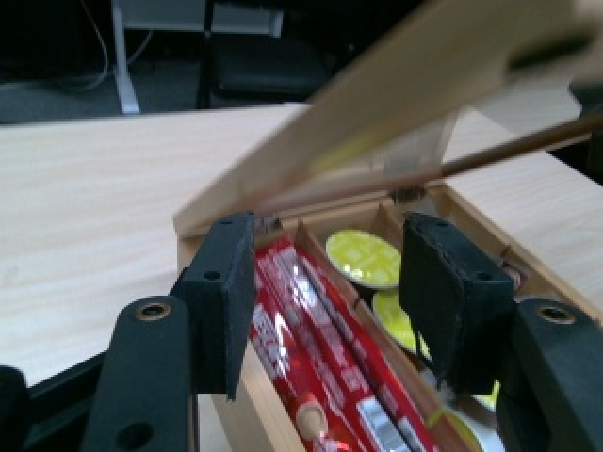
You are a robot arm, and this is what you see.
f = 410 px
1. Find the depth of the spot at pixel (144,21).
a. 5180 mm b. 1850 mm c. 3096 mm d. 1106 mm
b
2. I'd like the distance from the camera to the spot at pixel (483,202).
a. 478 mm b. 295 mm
a
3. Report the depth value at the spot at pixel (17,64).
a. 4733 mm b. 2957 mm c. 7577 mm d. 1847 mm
d
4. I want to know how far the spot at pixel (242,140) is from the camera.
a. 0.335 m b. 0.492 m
b
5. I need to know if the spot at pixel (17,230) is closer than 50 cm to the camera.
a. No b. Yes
b
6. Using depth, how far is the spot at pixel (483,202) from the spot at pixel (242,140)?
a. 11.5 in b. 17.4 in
a
